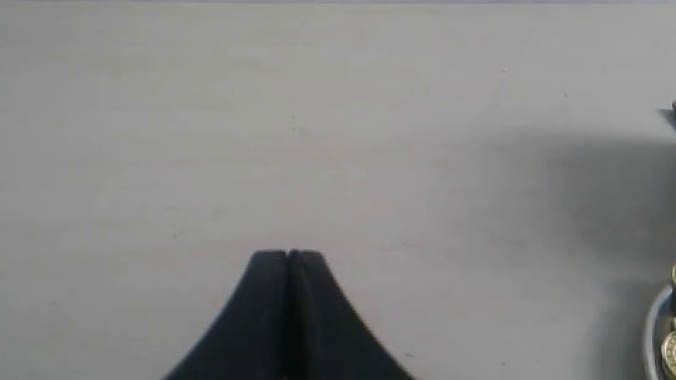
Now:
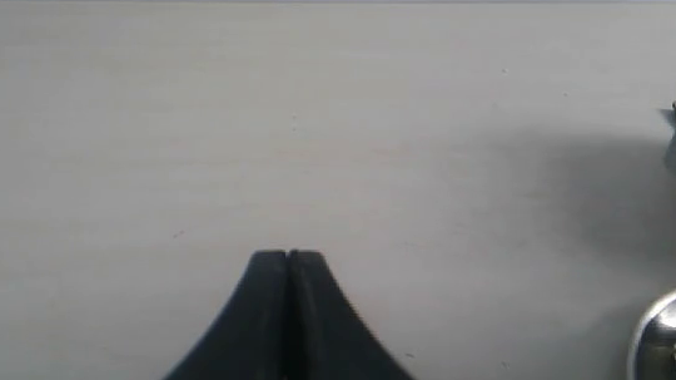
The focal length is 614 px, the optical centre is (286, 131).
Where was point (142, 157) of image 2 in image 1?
[142, 158]
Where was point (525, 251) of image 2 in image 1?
[524, 251]
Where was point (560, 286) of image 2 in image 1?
[559, 286]
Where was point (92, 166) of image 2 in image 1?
[92, 167]
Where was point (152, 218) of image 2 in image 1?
[151, 219]
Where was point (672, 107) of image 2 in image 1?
[672, 107]
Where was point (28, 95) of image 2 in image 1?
[29, 97]
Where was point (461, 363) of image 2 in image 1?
[459, 363]
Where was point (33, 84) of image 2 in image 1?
[34, 86]
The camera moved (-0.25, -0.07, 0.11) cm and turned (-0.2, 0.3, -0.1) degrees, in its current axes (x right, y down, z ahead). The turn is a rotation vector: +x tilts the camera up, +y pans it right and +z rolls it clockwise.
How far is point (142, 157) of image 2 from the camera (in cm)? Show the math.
Same point in image 1: (142, 158)
Lens distortion: small
With the camera's turn undone = (142, 158) rotated by (0.2, -0.3, 0.1) degrees = (139, 156)
Disparity in x = 139 − 142 = -3 px, too small to triangulate
Depth by eye ≈ 42.9 cm
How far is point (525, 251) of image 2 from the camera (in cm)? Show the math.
Same point in image 1: (524, 251)
Lens distortion: small
With the camera's turn undone = (524, 251) rotated by (0.2, -0.3, 0.1) degrees = (520, 249)
Disparity in x = 520 − 525 = -5 px, too small to triangulate
Depth by eye ≈ 37.4 cm
